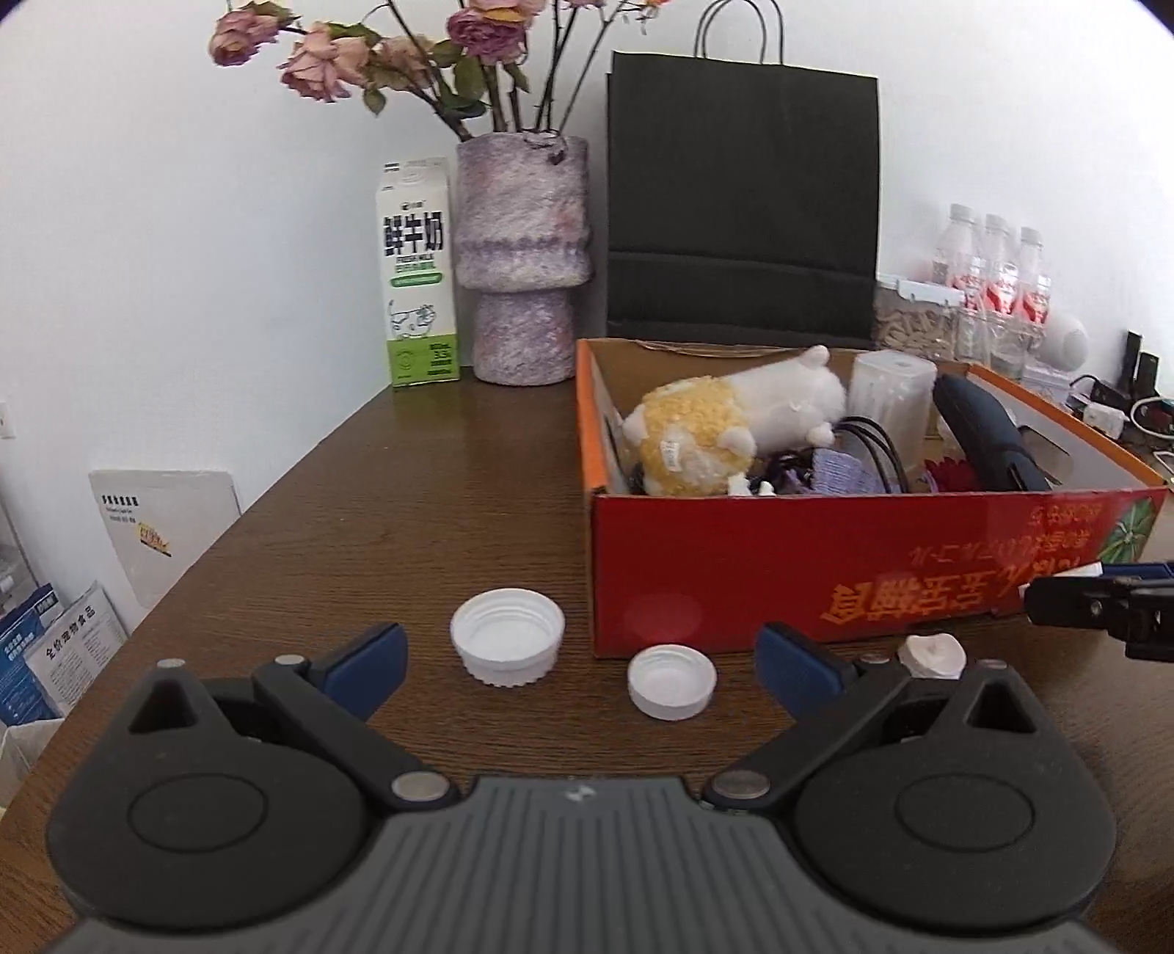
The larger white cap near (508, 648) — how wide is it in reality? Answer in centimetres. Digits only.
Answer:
4.1
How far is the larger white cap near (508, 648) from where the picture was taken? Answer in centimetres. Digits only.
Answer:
18.6
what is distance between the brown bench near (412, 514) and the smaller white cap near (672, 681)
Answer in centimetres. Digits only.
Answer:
18.5
